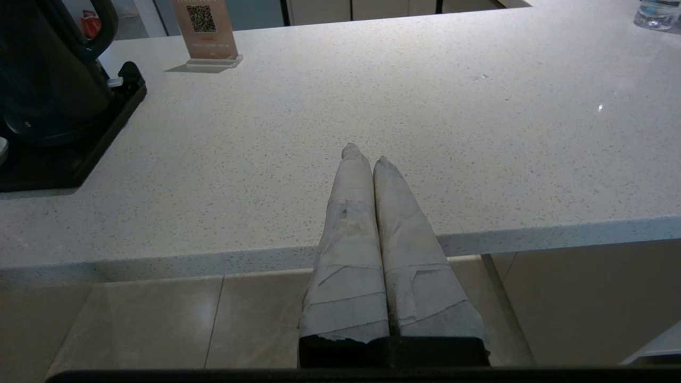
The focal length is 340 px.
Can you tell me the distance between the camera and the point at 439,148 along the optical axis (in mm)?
399

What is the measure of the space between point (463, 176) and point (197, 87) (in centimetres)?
44.2

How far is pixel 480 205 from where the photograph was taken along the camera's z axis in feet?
1.098

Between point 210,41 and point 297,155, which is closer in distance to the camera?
point 297,155

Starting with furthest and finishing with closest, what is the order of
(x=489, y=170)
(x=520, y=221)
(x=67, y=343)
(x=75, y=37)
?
(x=67, y=343) > (x=75, y=37) > (x=489, y=170) > (x=520, y=221)

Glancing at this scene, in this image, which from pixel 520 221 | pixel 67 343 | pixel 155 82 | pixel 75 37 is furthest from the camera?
pixel 67 343

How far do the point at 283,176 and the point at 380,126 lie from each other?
0.142m

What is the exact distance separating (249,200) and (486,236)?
0.782ft

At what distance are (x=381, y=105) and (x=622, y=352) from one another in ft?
2.257

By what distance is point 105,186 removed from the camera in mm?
399

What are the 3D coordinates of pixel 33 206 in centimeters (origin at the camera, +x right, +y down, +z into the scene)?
(-34.9, 1.4, 38.4)

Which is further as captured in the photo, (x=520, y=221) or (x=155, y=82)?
(x=155, y=82)

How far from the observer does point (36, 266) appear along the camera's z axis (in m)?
0.327

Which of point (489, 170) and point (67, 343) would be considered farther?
point (67, 343)

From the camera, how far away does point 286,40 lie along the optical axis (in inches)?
26.41

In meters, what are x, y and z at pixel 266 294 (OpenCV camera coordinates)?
(-0.268, 0.357, 1.214)

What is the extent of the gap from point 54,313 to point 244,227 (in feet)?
4.055

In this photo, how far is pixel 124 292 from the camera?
1.263 metres

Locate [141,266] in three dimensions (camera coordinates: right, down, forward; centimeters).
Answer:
(-19.3, 6.9, 32.8)

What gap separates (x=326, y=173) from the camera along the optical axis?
38.5 centimetres

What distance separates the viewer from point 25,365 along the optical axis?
3.376ft

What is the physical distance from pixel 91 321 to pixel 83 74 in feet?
3.579

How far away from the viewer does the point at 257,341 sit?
1102mm
